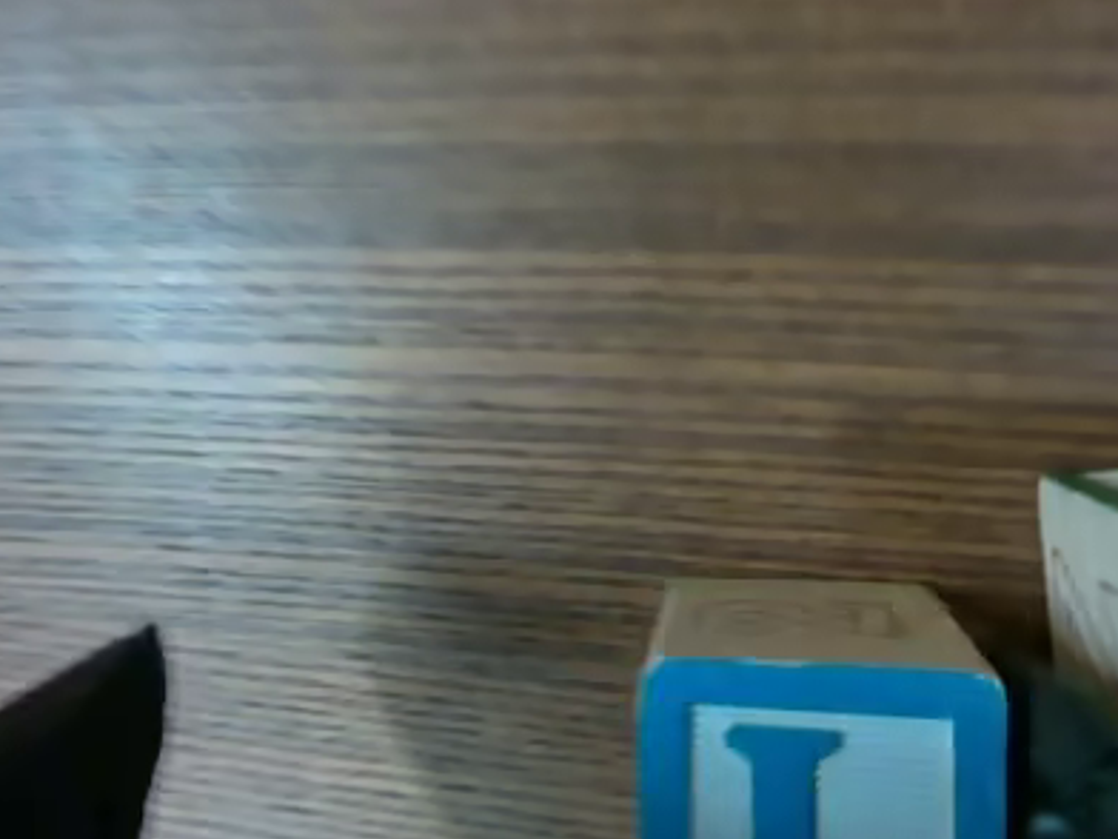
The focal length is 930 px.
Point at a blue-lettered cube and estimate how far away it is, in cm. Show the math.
Location: (822, 692)
Opposite edges: (640, 720), (1005, 720)
Apparent span = 1005 - 640 = 365 px
Real span ≈ 3.0 cm
Depth = focal length · real span / apparent span = 930 · 3.0 / 365 = 7.6 cm
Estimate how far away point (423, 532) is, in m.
0.118
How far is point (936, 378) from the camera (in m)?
0.106
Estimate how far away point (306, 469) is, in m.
0.121
